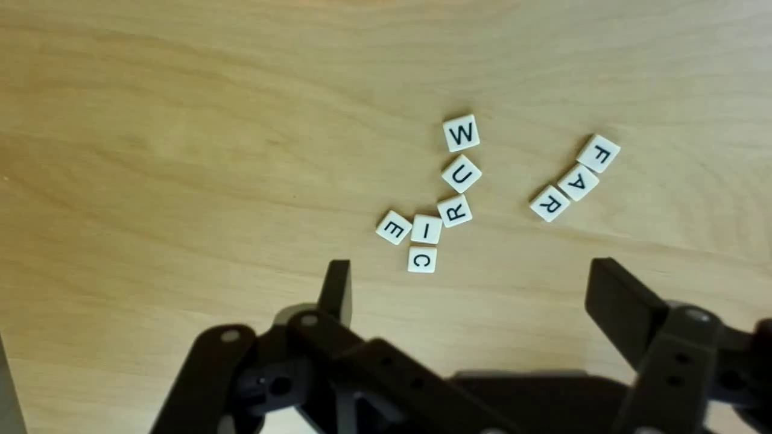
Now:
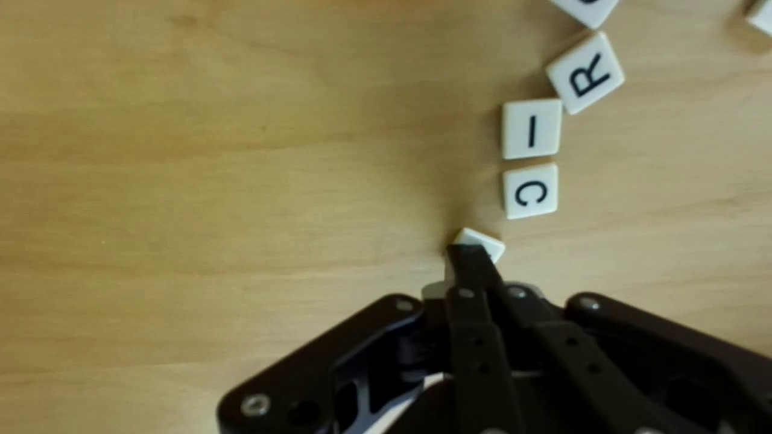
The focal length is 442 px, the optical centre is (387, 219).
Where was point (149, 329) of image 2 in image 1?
[189, 287]
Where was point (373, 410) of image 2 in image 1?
on the gripper
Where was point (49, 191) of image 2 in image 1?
[169, 199]
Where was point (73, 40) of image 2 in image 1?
[216, 136]
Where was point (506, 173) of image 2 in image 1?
[411, 247]
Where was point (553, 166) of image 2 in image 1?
[435, 250]
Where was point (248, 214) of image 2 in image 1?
[271, 236]
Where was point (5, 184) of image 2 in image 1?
[146, 190]
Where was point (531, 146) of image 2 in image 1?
[424, 237]
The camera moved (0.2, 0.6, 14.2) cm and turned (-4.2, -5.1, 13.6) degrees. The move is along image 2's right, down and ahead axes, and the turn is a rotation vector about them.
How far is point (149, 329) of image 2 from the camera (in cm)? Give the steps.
Same point in image 1: (189, 287)
Lens distortion: small
Corrected for the turn = (189, 287) rotated by (4.2, 5.1, -13.6) degrees = (253, 291)
Parallax in x = 253 - 149 = 104 px
Pixels from centre = 253 - 387 = -134 px
Depth = (focal length * move right - pixels from centre * move ahead) / parallax = (442 * 0.2 - (-134) * 14.2) / 104 = (88.4 - (-1902.8)) / 104 = 1991.2 / 104 = 19.1 cm
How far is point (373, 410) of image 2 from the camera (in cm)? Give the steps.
Same point in image 1: it moves with the camera, so can't triangulate
Depth by eye: about 11.1 cm
